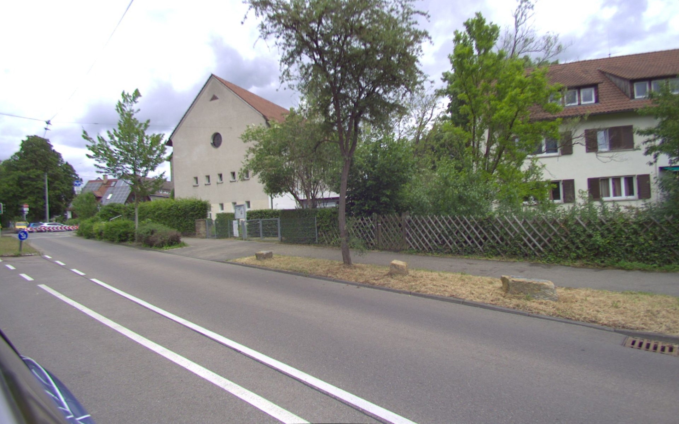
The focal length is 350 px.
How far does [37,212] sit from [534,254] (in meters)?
84.4

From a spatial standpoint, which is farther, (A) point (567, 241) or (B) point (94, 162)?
(B) point (94, 162)

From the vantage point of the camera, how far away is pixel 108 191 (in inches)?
2647

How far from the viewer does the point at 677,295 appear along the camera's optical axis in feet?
18.1

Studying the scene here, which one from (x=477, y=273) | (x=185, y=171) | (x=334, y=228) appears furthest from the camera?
(x=185, y=171)

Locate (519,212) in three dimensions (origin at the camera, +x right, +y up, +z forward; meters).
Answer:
(5.18, -0.06, 9.87)

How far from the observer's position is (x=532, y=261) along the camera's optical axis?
8902 millimetres

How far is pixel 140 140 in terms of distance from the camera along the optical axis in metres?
20.5

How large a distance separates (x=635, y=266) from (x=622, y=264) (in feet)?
1.08

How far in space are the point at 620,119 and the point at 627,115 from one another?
42cm

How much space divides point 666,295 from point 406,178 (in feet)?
25.0

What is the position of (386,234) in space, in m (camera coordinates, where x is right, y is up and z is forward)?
(1.79, -0.80, 12.06)

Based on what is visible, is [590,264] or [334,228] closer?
[590,264]

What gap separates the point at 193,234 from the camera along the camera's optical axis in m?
22.1

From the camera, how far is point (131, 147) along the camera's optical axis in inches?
731

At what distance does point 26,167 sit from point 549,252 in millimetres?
84854

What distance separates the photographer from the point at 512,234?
365 inches

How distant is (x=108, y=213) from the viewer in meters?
40.2

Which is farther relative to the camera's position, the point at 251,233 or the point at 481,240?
the point at 251,233

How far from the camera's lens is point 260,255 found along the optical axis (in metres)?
12.8

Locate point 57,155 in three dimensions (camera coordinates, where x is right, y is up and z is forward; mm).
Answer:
(-57127, 11066, 72848)

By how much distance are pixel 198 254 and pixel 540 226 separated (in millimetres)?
11961

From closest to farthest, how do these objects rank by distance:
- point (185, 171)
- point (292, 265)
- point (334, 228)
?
point (292, 265) → point (334, 228) → point (185, 171)
